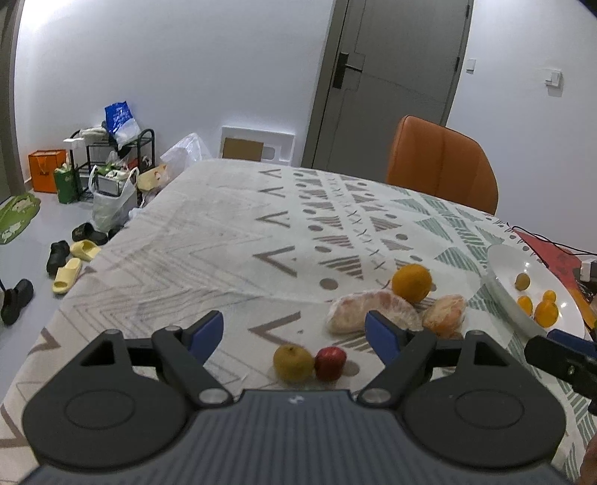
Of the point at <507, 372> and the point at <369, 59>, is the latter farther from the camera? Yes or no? Yes
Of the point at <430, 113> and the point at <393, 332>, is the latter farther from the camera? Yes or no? No
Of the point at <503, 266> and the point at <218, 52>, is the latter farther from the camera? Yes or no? Yes
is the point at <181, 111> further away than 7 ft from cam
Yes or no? No
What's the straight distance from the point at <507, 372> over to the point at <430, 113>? 6.4 ft
